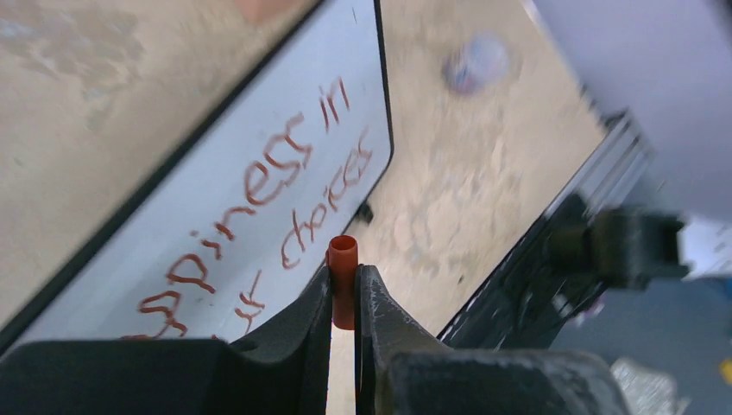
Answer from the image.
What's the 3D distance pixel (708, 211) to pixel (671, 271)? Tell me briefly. About 14.8 inches, straight-line.
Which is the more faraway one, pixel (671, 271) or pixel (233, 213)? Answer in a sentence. It's pixel (671, 271).
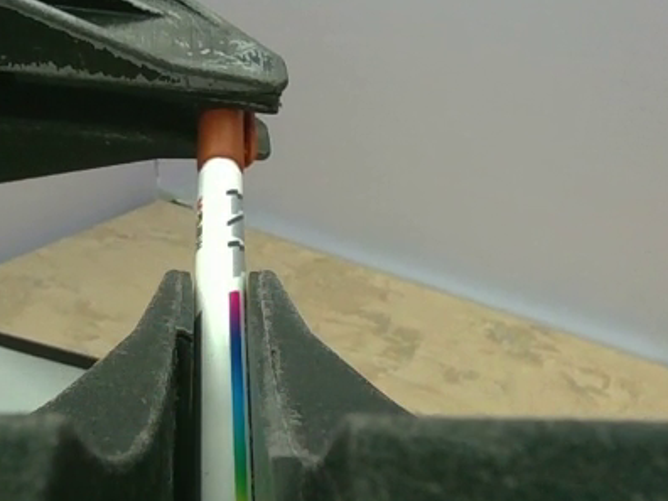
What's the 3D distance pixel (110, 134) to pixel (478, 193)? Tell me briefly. About 22.3 inches, straight-line.
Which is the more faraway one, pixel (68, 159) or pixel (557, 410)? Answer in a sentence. It's pixel (557, 410).
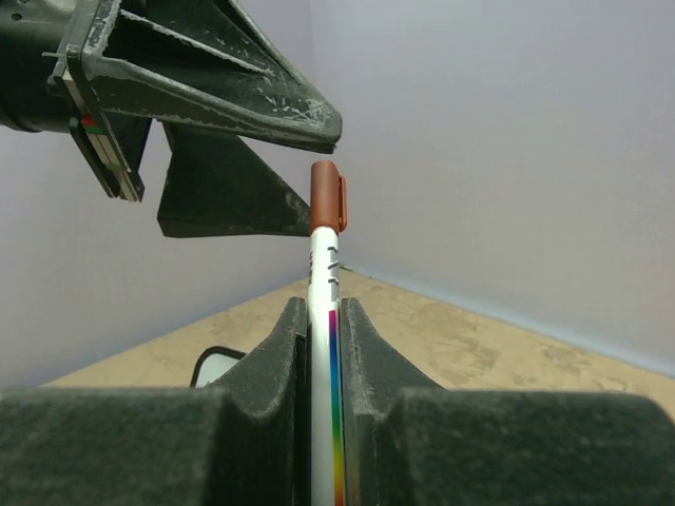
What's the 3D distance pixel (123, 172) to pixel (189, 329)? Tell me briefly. About 24.8 inches, straight-line.
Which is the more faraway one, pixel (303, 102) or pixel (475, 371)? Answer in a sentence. It's pixel (475, 371).
